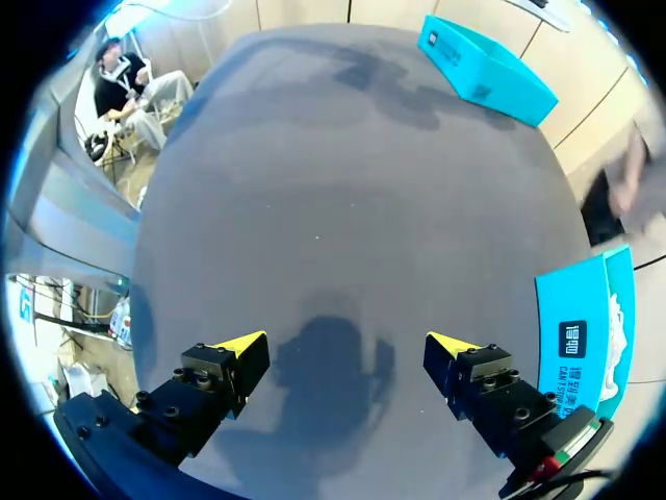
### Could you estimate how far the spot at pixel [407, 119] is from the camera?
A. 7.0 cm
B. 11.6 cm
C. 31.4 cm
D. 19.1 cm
C. 31.4 cm

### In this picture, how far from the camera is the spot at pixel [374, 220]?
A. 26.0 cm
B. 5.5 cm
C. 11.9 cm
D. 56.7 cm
A. 26.0 cm

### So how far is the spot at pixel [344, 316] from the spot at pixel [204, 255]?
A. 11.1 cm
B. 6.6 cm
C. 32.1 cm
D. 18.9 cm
D. 18.9 cm

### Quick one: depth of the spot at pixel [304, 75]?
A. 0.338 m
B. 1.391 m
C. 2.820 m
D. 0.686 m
A. 0.338 m

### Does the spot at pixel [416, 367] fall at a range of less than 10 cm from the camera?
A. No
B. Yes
A. No

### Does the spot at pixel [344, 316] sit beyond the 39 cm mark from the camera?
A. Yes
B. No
B. No

